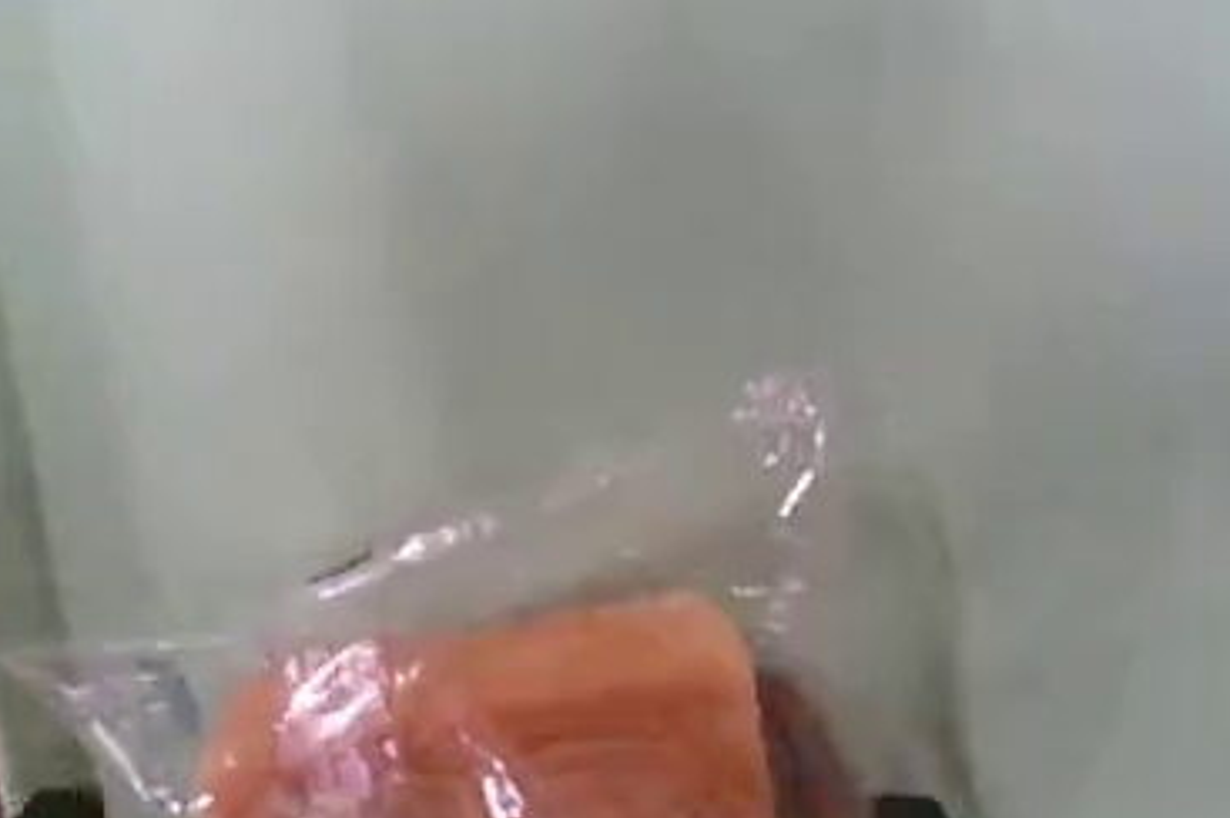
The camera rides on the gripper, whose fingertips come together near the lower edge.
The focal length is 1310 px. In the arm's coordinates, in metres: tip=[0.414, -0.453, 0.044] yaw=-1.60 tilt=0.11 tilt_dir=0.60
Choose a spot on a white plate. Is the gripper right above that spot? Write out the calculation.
White plate: pixel (444, 18)
Going straight down, the gripper lands at: (496, 812)
Gap right in the picture ≈ -0.014 m
Gap up in the picture ≈ 0.105 m
Picture right, in the arm's axes = (cos(yaw), sin(yaw)) = (cos(-1.60), sin(-1.60)) = (-0.029, -1.000)
Picture up, in the arm's axes = (-sin(yaw), cos(yaw)) = (1.000, -0.029)
Move = gap right * picture right + gap up * picture up = -0.014 * (-0.029, -1.000) + 0.105 * (1.000, -0.029) = (0.105, 0.011) m
Target = tip + move = (0.414, -0.453) + (0.105, 0.011) = (0.519, -0.442) m
Length of the move = sqrt(0.105^2 + 0.011^2) = 0.106 m
Lined up (within 0.02 m)? 0.106 >= 0.02, so no
